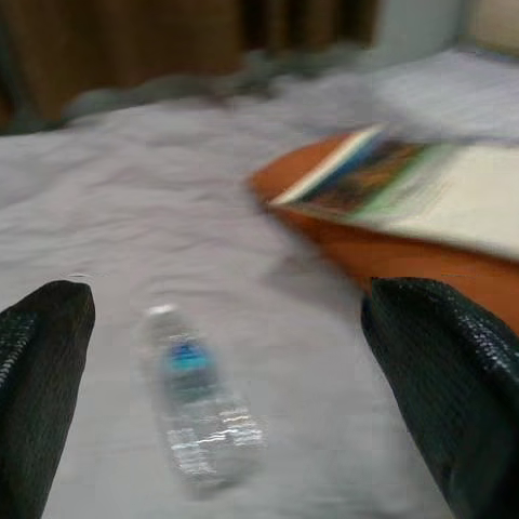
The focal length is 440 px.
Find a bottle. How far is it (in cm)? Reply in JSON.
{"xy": [196, 406], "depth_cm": 41.4}
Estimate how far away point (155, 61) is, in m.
0.99
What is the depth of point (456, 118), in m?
0.93
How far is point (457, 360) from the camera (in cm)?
6.9
